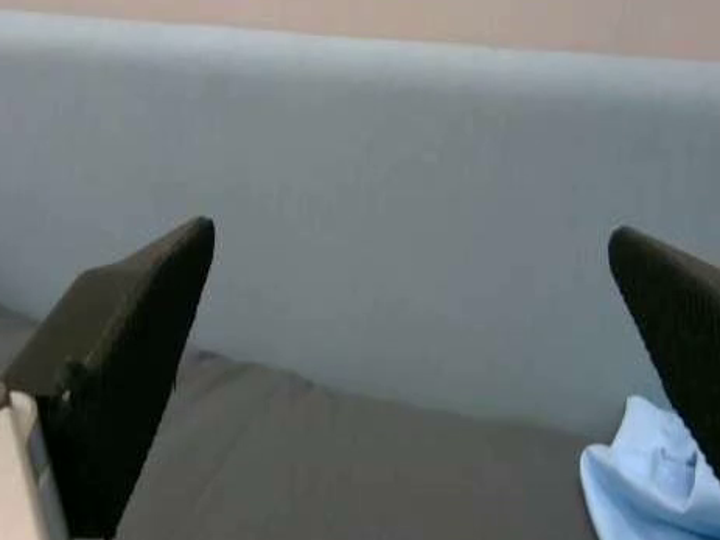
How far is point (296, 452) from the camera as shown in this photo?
626mm

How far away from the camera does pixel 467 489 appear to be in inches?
22.94

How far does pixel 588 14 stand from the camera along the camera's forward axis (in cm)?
61.5

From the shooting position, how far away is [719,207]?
58.1 cm

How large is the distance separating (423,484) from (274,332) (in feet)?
0.960

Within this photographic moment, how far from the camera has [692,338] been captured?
0.323 feet

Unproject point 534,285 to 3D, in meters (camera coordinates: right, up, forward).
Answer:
(0.226, -0.015, 0.652)

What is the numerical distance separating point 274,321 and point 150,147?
268 mm

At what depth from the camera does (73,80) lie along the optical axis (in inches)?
29.58

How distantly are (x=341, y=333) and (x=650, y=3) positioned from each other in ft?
1.685

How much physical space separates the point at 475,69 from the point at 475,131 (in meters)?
0.057

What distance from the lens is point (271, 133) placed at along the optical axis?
69.3 centimetres

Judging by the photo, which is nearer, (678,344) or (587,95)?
(678,344)

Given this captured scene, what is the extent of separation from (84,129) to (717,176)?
2.831 ft

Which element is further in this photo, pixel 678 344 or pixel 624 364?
pixel 624 364

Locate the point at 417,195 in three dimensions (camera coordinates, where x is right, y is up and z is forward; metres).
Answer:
(0.076, 0.074, 0.658)

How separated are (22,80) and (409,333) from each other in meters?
0.657

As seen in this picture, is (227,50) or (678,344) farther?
(227,50)

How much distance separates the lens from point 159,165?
2.473 ft

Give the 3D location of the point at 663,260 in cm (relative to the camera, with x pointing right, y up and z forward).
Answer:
(6.5, 0.2, 10.6)

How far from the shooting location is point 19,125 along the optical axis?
796 mm
